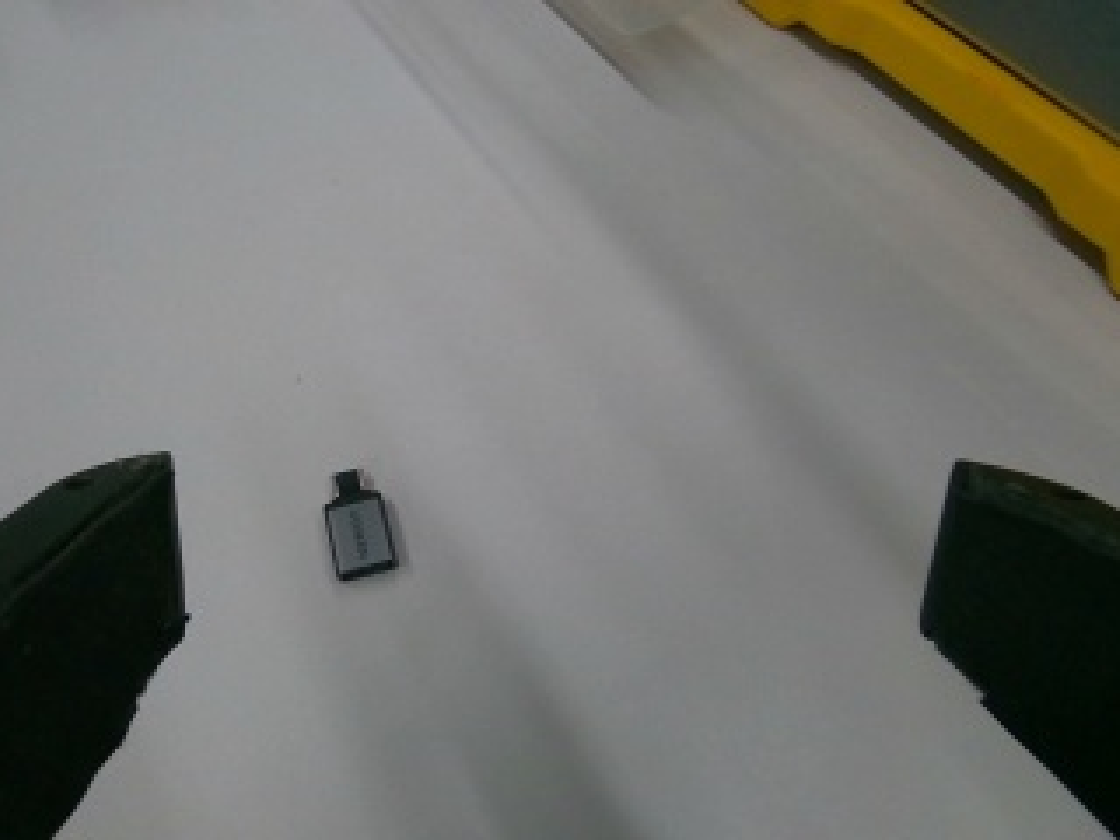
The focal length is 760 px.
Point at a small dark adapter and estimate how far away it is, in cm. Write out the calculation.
Position in the image: (358, 533)
Opposite edges: (329, 529), (388, 517)
Size in pixels = √((388 - 329)² + (529 - 517)²) = 60 px
Real size ≈ 1.4 cm
Depth = focal length · real size / size in pixels = 760 · 1.4 / 60 = 17.7 cm
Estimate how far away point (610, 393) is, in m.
0.203
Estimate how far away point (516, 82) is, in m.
0.265
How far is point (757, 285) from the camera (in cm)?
22.0
